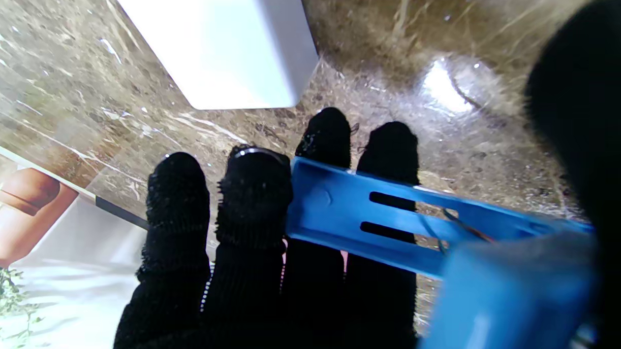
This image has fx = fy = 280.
Comparing how far the surface at (573, 119) and the surface at (557, 192) are from the camera, the farther is the surface at (557, 192).
The range from the camera to the washed-out white block at (216, 45) is 0.097 metres.
From the viewpoint of this photo, the surface at (29, 302) is 0.441 metres away.
The surface at (396, 194) is at a depth of 0.095 metres.
